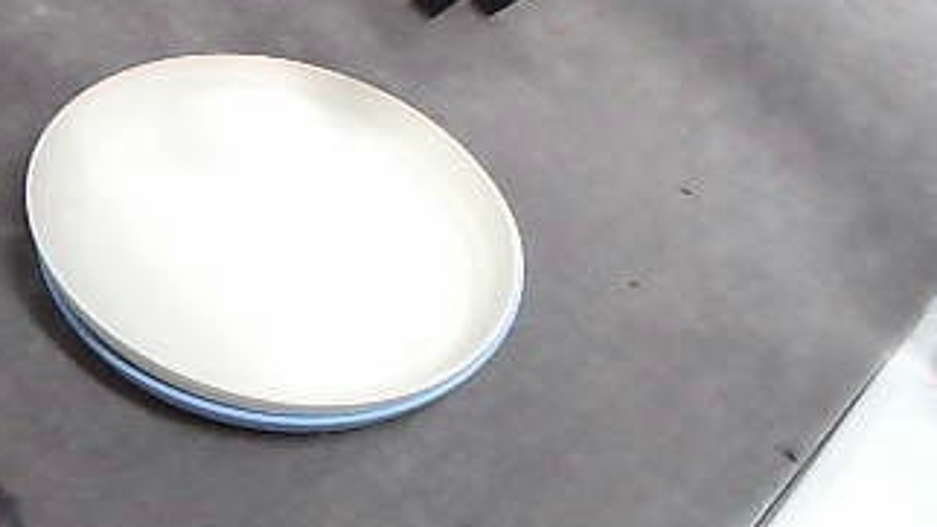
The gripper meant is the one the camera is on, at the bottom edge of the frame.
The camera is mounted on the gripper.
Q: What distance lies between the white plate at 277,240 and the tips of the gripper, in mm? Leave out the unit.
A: 447
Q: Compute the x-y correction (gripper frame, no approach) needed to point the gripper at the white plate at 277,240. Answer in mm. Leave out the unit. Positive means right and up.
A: [-102, -141]
